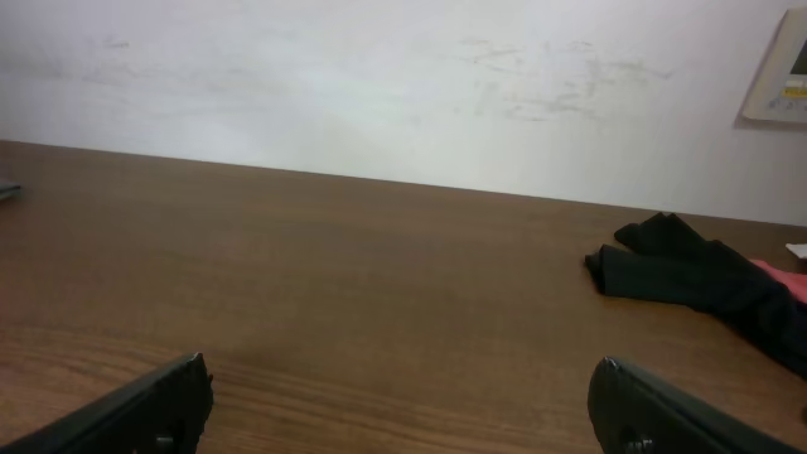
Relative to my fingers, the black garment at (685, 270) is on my right.
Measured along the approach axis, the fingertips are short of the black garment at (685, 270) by 28.5 cm.
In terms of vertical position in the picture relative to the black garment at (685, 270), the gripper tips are further down.
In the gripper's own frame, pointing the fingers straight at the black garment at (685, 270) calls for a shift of 28.7 cm right and 14.1 cm down.
